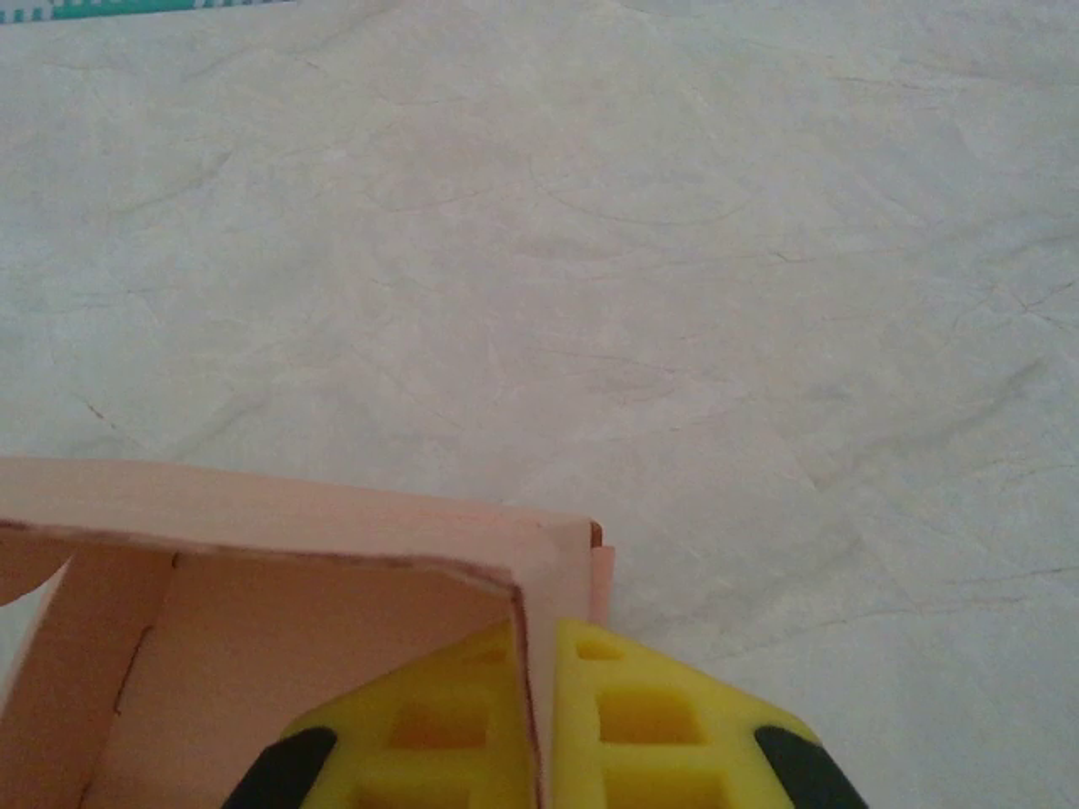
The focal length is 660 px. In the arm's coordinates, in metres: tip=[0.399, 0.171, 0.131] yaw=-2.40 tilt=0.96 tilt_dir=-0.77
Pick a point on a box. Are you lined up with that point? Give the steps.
Box: pixel (305, 632)
Where the gripper would land if lowered straight down: (574, 714)
Error right in the image ≈ -0.085 m
Error up in the image ≈ 0.023 m
Image right, in the arm's axes = (cos(yaw), sin(yaw)) = (cos(-2.40), sin(-2.40)) = (-0.737, -0.675)
Image up, in the arm's axes = (-sin(yaw), cos(yaw)) = (0.675, -0.737)
Move = error right × image right + error up × image up = -0.085 × (-0.737, -0.675) + 0.023 × (0.675, -0.737) = (0.078, 0.040) m
Target = tip + move = (0.399, 0.171) + (0.078, 0.040) = (0.477, 0.211) m
Length of the move = √(0.078² + 0.040²) = 0.088 m
Lined up (within 0.02 m)? 0.088 ≥ 0.02, so no
